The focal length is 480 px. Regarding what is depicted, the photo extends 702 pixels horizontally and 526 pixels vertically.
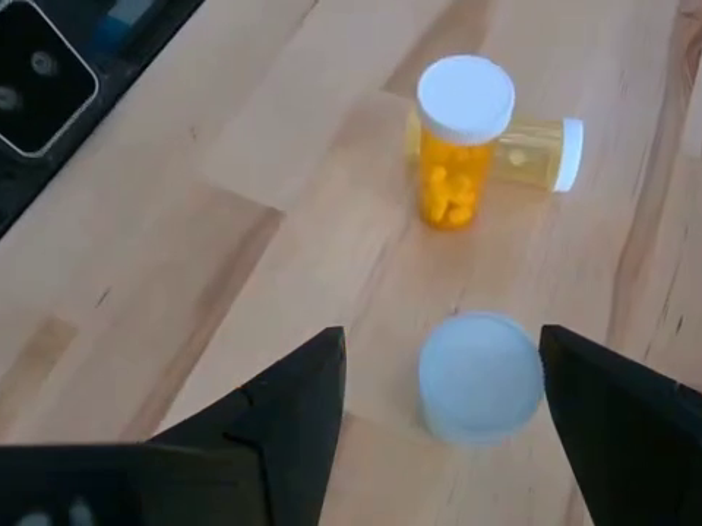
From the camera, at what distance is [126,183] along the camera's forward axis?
0.196 metres

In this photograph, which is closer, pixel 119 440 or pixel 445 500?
pixel 445 500

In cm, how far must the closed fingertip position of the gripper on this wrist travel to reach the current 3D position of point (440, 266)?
6.4

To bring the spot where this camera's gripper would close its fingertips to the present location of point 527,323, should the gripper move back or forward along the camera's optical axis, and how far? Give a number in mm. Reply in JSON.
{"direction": "forward", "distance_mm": 50}

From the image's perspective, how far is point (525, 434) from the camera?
14.3cm

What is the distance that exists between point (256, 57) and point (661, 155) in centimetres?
17.8

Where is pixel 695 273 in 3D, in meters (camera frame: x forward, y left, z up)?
(0.157, -0.124, -0.004)

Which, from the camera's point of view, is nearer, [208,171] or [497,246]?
[497,246]

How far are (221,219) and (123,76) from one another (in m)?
0.085

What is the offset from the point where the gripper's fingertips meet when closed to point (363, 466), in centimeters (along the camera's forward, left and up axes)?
(3.9, 1.9, -4.4)

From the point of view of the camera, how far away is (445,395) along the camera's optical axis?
0.095 metres

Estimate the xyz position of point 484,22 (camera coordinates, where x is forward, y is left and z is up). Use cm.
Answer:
(21.4, -6.2, 11.2)

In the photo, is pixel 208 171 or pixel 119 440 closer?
pixel 119 440

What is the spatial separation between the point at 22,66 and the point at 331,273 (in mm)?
126

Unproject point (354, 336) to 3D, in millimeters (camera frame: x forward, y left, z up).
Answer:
(162, -2, -25)

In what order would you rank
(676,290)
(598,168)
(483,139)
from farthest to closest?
(598,168), (676,290), (483,139)

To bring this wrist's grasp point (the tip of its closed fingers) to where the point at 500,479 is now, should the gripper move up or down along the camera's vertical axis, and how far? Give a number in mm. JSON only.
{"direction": "down", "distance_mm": 48}

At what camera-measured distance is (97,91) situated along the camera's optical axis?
0.660ft

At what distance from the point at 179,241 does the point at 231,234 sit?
20 mm

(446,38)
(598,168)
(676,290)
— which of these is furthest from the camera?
(446,38)

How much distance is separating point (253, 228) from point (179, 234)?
2.8 centimetres

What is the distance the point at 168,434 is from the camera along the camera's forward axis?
0.212 feet

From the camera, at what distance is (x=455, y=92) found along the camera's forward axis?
124 millimetres

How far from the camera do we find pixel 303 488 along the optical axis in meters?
0.077

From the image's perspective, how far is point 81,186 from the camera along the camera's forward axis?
0.648ft

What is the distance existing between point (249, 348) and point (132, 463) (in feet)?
0.421

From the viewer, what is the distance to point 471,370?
0.313ft
